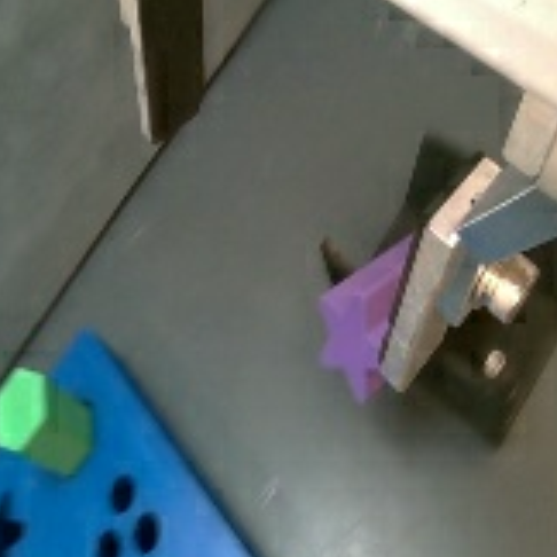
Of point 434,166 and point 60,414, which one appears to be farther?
point 434,166

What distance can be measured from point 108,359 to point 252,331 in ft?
0.34

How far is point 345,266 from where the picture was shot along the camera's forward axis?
323 millimetres

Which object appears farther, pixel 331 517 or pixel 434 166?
pixel 434 166

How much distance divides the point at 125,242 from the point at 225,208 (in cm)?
9.2

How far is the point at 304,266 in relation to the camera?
0.41 m

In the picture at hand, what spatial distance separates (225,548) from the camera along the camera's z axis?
11.72 inches

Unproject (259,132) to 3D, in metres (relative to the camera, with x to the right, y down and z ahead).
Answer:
(-0.017, -0.092, 0.463)

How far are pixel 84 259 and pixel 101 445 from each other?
16.3cm

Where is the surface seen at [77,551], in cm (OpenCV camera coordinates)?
(-12.6, 12.8, 32.0)

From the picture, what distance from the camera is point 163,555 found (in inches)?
12.01

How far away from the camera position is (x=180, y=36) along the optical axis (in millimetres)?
142

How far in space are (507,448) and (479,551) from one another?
1.94 inches

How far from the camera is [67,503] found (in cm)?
33.3

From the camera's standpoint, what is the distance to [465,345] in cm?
34.7

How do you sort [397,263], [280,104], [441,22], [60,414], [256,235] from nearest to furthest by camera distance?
1. [441,22]
2. [397,263]
3. [60,414]
4. [256,235]
5. [280,104]

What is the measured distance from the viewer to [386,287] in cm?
25.6

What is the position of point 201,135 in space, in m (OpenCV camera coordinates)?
(-0.069, -0.094, 0.480)

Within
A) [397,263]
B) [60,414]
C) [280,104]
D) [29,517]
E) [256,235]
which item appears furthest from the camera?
[280,104]

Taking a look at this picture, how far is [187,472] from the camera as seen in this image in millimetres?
320

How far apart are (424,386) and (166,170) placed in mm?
262

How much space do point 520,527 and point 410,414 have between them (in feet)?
0.26

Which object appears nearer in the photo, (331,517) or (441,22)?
(441,22)
